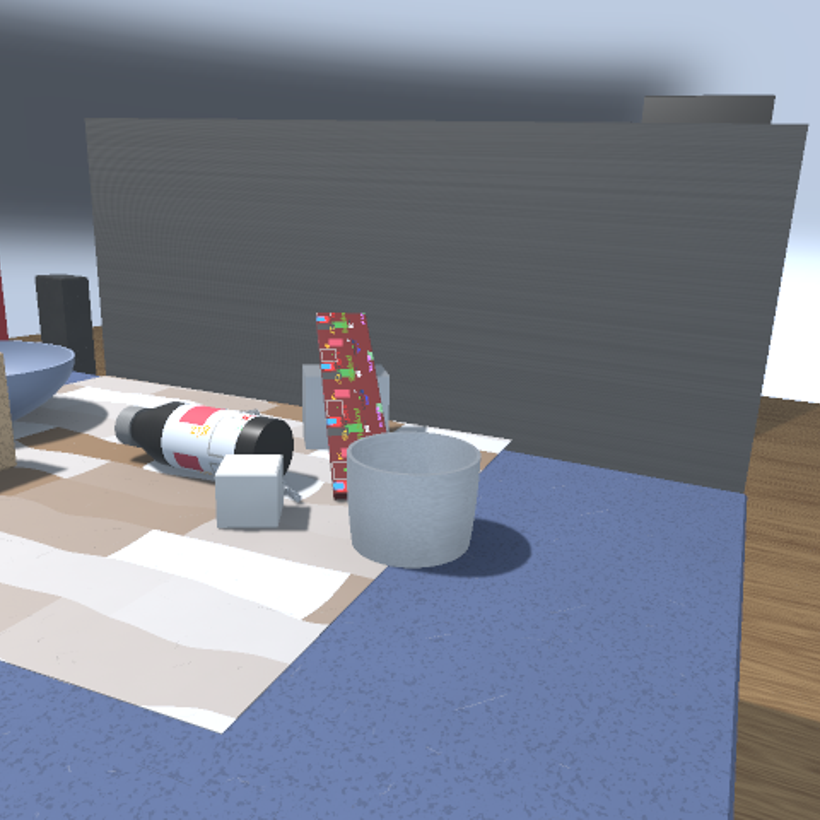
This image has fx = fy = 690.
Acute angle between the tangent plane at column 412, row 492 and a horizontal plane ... 89°
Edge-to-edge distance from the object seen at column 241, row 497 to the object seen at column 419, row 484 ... 43 mm
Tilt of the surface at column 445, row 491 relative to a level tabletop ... 89°
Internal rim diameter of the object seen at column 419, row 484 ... 73 mm
